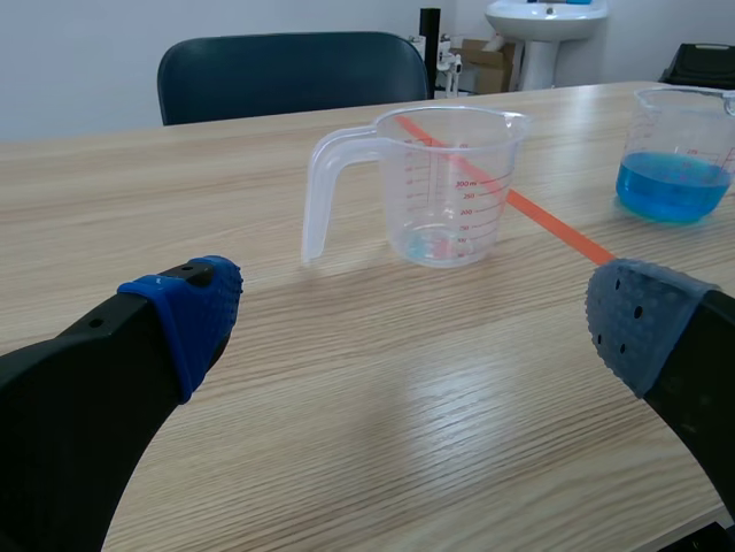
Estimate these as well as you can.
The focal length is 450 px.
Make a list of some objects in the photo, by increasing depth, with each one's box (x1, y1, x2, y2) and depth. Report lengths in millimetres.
clear plastic measuring cup: [302, 106, 529, 267], 250 mm
orange tape strip: [395, 116, 614, 264], 316 mm
clear plastic measuring cup: [617, 87, 735, 222], 325 mm
dark blue chair: [158, 32, 428, 125], 657 mm
white pedestal sink: [486, 0, 609, 90], 1950 mm
cardboard box: [451, 39, 516, 94], 2230 mm

